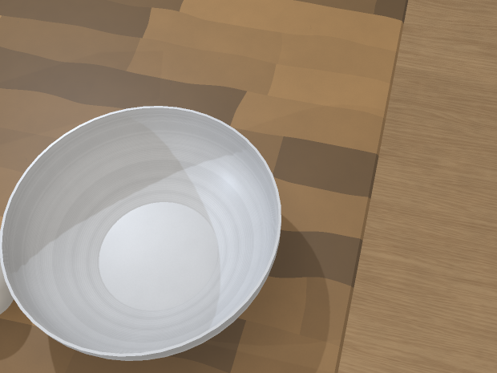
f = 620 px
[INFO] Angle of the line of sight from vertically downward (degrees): 30
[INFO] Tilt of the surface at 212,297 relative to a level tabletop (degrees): 30
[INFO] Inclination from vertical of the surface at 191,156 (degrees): 45
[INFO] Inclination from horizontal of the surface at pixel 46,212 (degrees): 54
